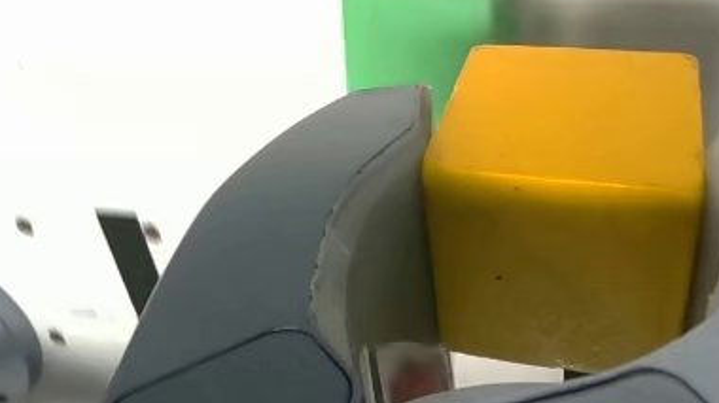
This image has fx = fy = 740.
(1) How far should the jaws open to grab the yellow cube at (562, 171) (cm)?
Solution: 3.6 cm
(2) Looking at this photo, what's the depth of the yellow cube at (562, 171) (cm)?
Solution: 9.9 cm
(3) From this vantage point, how far off is the green cube at (420, 8) (cm)?
Solution: 18.2 cm
